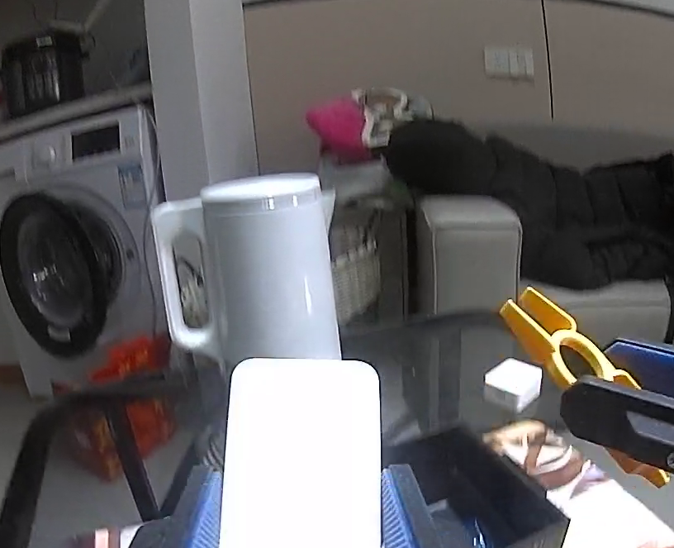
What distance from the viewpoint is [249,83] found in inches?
65.32

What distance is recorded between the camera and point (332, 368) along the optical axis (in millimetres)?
134

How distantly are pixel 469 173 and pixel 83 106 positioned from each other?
3.342ft

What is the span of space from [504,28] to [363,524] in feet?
5.876

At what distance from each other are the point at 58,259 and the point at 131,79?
0.558 metres

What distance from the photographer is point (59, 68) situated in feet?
4.214

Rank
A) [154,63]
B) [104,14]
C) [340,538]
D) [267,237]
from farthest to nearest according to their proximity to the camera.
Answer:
[104,14] → [154,63] → [267,237] → [340,538]

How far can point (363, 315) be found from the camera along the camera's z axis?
1194 millimetres

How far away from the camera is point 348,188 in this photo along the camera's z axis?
1.403 metres

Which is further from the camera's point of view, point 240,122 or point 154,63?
point 240,122

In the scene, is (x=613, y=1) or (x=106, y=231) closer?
(x=106, y=231)

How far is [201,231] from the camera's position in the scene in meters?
0.527

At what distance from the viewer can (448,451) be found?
339 mm

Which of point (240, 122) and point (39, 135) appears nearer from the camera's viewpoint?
point (39, 135)

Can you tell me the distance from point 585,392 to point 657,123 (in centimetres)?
189.5

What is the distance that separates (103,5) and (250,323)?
4.567 ft

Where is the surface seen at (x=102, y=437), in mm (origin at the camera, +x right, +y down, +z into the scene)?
(-527, 357, 1011)

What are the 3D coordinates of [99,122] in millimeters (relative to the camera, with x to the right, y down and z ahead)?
(-605, -414, 1184)

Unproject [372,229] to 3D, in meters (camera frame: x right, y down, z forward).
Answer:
(0.096, -0.120, 1.351)

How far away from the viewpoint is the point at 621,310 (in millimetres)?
990

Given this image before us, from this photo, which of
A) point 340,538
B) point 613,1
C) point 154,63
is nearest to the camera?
point 340,538

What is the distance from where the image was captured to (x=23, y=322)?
128.9 cm

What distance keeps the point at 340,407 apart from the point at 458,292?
911 mm
